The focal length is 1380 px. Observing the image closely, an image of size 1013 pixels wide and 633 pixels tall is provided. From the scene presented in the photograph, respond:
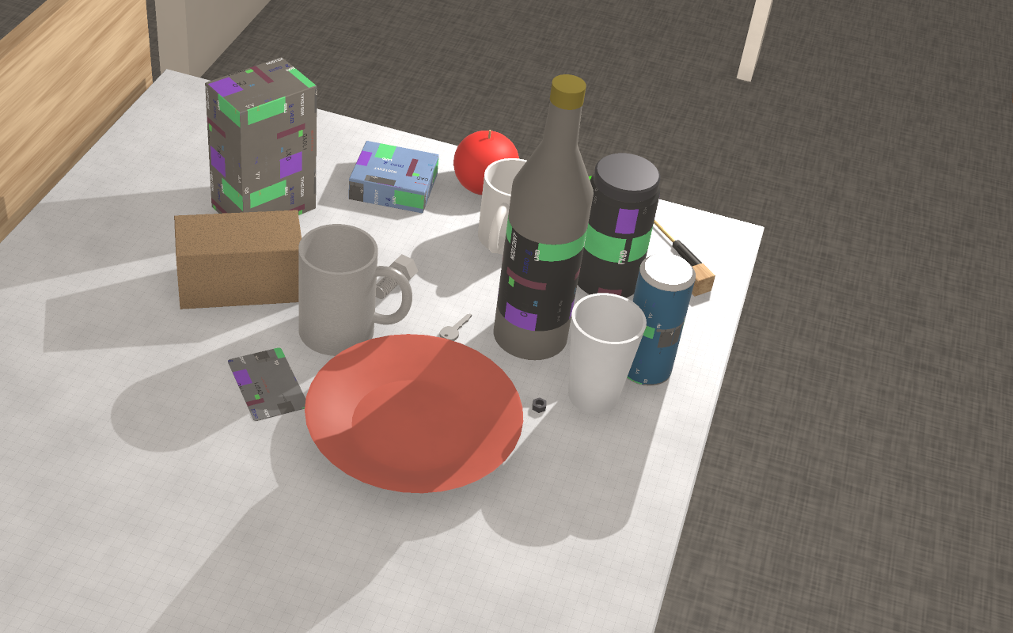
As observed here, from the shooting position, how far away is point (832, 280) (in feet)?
8.223

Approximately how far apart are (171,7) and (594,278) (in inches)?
59.07

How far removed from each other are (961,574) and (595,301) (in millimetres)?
1007

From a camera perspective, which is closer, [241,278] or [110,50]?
[241,278]

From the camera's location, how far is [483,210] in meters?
1.485

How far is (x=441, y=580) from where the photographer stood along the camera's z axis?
117.3cm

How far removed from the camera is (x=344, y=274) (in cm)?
128.9

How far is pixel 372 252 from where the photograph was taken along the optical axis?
1.336 metres

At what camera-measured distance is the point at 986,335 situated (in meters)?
2.437

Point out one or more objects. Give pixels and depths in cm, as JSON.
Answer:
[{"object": "box", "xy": [393, 176], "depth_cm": 153.2}, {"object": "plate", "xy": [414, 413], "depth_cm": 130.7}]

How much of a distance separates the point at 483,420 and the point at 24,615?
43.7 cm

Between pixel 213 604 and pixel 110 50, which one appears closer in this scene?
pixel 213 604

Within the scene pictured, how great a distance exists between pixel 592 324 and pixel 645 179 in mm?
163

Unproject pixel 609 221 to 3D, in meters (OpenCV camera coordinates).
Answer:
(0.103, -0.095, 1.386)

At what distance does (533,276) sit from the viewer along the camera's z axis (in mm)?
1310

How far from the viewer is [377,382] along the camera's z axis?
4.363 ft

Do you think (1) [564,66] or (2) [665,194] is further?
(1) [564,66]

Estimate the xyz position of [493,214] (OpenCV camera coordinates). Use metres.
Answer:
(-0.014, -0.109, 1.470)
